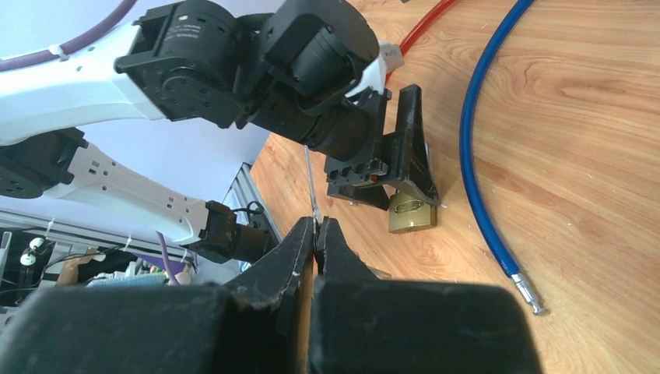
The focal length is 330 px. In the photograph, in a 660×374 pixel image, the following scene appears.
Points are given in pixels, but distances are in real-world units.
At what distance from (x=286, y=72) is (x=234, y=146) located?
0.631 metres

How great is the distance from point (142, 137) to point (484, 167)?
2.301 feet

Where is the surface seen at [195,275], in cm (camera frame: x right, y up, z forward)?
(-33.8, -23.3, 86.0)

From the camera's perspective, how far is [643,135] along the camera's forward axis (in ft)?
0.783

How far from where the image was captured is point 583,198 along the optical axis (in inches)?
10.02

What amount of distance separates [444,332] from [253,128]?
839mm

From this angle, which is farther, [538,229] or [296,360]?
[538,229]

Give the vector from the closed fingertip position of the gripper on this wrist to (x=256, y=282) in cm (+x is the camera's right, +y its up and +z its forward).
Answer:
(-1.0, -0.4, -7.3)

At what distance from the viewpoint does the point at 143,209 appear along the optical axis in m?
0.436

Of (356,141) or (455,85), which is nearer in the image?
(356,141)

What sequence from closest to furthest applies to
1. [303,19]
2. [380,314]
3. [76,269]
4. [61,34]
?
1. [380,314]
2. [303,19]
3. [61,34]
4. [76,269]

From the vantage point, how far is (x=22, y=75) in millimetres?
255

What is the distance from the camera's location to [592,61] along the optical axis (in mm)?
281

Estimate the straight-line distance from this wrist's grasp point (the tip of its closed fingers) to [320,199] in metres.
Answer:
0.388

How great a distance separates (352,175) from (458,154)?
0.410ft

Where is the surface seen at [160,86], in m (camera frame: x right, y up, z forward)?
(-0.117, 0.069, 0.234)

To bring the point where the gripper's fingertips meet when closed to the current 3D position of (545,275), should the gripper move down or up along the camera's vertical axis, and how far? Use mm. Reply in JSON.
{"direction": "down", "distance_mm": 52}

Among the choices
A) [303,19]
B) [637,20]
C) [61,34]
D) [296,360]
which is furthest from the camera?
[61,34]

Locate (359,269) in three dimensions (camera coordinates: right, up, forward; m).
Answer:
(0.009, -0.022, 0.087)

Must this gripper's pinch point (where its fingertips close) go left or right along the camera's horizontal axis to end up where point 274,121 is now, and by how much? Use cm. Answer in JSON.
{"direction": "left", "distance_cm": 3.6}

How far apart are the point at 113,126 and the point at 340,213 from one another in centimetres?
54.4

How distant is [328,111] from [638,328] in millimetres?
258

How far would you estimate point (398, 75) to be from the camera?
1.579ft

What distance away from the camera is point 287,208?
2.002 feet

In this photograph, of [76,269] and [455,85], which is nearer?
[455,85]

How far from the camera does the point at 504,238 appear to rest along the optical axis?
0.955ft

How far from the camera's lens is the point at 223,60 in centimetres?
23.0
